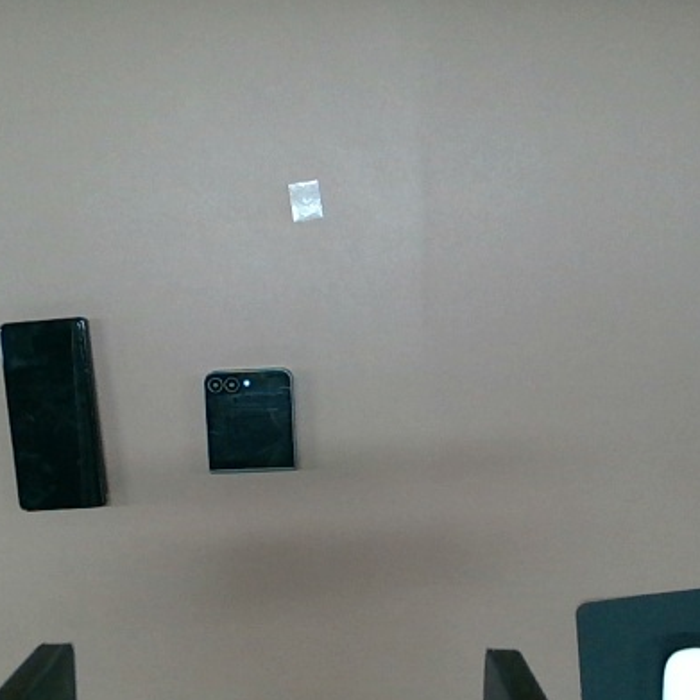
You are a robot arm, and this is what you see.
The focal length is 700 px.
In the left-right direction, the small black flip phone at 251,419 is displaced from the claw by 52 mm left.
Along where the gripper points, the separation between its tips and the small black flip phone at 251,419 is 412 mm.
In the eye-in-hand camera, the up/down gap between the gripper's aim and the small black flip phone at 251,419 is 11 mm up.
